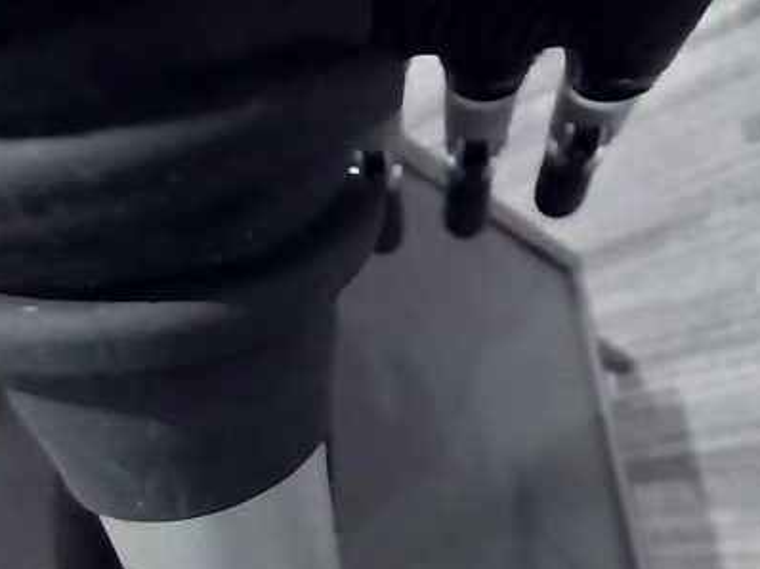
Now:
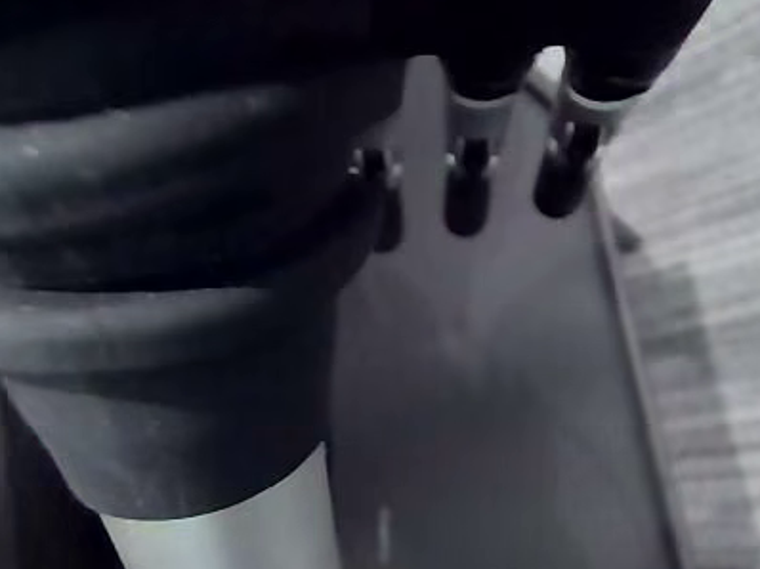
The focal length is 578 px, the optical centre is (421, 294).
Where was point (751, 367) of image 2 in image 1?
[741, 498]
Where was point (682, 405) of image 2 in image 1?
[672, 531]
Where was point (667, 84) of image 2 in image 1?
[656, 220]
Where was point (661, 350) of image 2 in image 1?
[650, 473]
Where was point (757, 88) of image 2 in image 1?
[742, 231]
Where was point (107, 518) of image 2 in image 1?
on the gripper
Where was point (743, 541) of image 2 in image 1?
out of view
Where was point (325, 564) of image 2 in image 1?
on the gripper
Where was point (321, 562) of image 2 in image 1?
on the gripper
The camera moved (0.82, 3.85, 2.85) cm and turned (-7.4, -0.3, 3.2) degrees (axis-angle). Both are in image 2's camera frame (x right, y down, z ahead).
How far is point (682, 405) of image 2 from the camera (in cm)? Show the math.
Match in image 1: (672, 531)
Lens distortion: small
Without the rotation = (672, 531) rotated by (7.4, 0.3, -3.2) degrees = (675, 435)
Shift in y = 435 - 405 = 30 px
Pixels from centre = 435 - 294 = 141 px
Depth = (focal length × move down - pixels from centre × move ahead) / shift = (578 × 3.85 - 141 × 2.85) / 30 = (2225.3 - 401.85) / 30 = 1823.45 / 30 = 60.8 cm
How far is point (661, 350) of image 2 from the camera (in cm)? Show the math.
Match in image 1: (650, 473)
Lens distortion: small
Without the rotation = (650, 473) rotated by (7.4, 0.3, -3.2) degrees = (654, 382)
Shift in y = 382 - 350 = 32 px
Pixels from centre = 382 - 294 = 88 px
Depth = (focal length × move down - pixels from centre × move ahead) / shift = (578 × 3.85 - 88 × 2.85) / 32 = (2225.3 - 250.8) / 32 = 1974.5 / 32 = 61.7 cm
